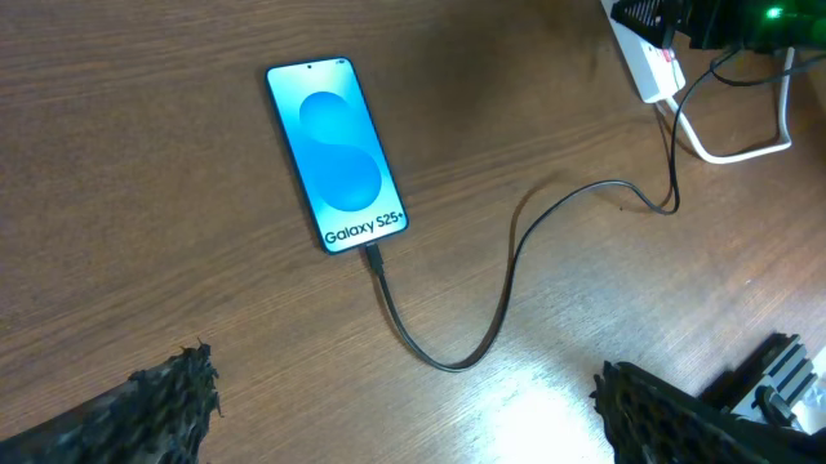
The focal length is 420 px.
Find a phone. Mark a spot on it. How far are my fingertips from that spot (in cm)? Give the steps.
Where the fingertips would meet: at (409, 381), depth ≈ 9.5 cm
Phone: at (351, 192), depth ≈ 34.3 cm
Ahead = object depth − fingertip depth = 34.3 − 9.5 = 24.8 cm
Right of the fingertips ≈ -4.9 cm
Down from the fingertips ≈ -6.7 cm
Total distance = √(ahead² + right² + down²) = √(24.8² + (-4.9)² + (-6.7)²) = 26.2 cm
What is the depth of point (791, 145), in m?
0.630
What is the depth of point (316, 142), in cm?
33.9
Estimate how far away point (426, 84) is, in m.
0.397
